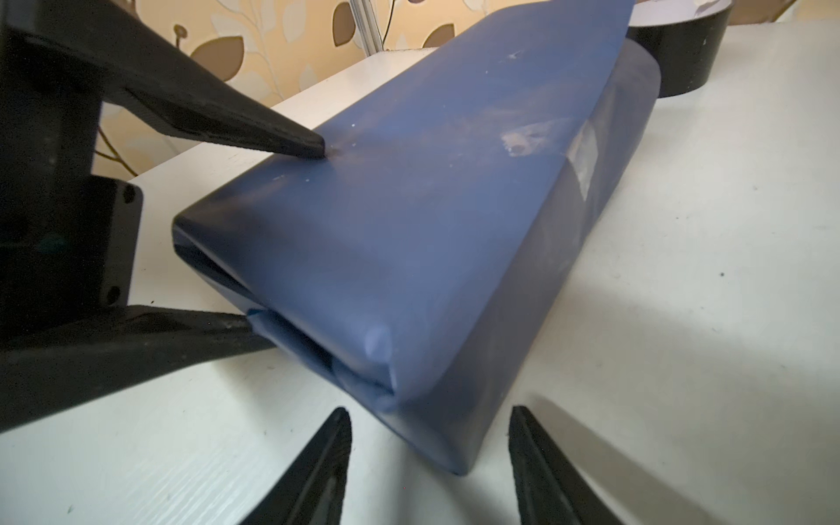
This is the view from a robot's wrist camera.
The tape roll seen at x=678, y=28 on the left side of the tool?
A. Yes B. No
B. No
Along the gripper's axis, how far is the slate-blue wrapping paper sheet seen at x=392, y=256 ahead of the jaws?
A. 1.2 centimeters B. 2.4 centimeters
A. 1.2 centimeters
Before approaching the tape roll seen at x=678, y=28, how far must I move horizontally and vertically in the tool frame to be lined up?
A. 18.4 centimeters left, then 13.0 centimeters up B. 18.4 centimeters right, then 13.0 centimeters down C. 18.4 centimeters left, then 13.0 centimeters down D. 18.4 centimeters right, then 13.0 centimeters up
D. 18.4 centimeters right, then 13.0 centimeters up
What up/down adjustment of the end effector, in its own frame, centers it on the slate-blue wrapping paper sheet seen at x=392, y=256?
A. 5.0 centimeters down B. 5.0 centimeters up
B. 5.0 centimeters up
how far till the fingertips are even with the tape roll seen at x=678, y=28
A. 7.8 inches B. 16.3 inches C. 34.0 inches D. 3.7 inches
A. 7.8 inches
